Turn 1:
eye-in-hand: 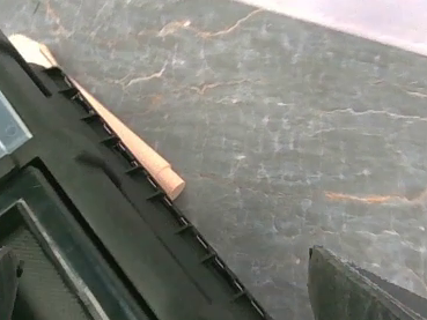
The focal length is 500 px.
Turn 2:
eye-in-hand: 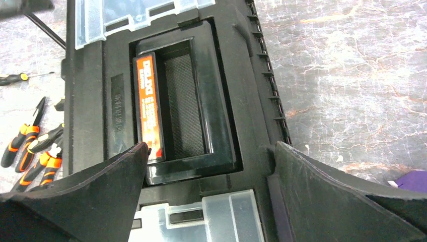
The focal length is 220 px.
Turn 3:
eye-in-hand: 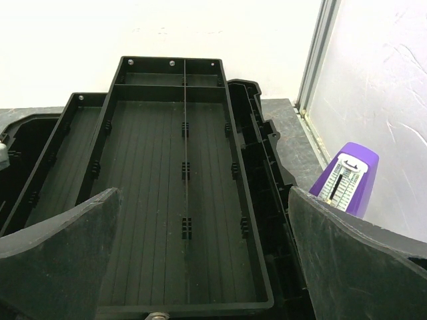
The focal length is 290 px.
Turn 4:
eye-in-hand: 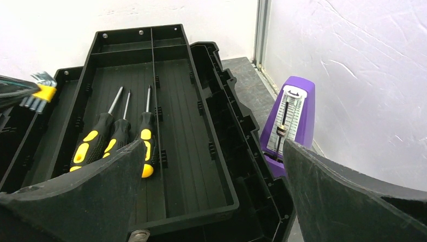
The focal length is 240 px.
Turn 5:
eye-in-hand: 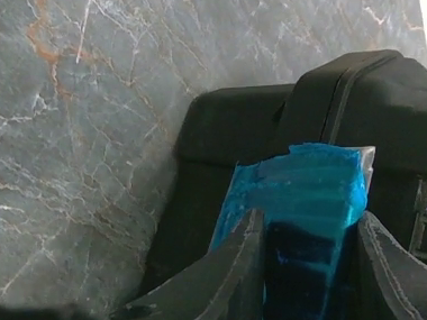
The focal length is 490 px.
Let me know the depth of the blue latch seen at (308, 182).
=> 14.1 cm
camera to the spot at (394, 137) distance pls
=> 15.5 cm
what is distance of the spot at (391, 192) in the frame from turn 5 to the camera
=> 15.4 cm
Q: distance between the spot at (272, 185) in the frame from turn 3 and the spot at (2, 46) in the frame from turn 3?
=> 68.2 cm
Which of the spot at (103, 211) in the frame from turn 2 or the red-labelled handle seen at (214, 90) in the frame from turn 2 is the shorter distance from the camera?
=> The spot at (103, 211) in the frame from turn 2
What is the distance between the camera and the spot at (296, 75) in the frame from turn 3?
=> 74.2 cm
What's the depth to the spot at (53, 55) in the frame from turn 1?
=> 52.2 cm
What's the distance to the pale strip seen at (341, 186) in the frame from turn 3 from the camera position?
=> 33.8 cm
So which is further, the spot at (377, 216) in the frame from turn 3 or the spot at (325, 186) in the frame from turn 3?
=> The spot at (377, 216) in the frame from turn 3
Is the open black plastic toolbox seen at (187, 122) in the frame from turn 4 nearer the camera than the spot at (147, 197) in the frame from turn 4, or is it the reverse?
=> The spot at (147, 197) in the frame from turn 4
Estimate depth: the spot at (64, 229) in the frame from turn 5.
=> 22.4 cm
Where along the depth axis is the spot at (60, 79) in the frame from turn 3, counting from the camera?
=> 69.5 cm
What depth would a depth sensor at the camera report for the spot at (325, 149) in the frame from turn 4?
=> 51.1 cm
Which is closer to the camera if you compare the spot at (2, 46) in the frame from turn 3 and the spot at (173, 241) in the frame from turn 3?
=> The spot at (173, 241) in the frame from turn 3
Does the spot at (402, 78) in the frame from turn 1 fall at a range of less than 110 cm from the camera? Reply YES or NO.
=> YES
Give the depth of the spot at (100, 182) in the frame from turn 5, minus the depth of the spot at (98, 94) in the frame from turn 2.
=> 5.1 cm
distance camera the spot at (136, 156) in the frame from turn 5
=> 24.8 cm
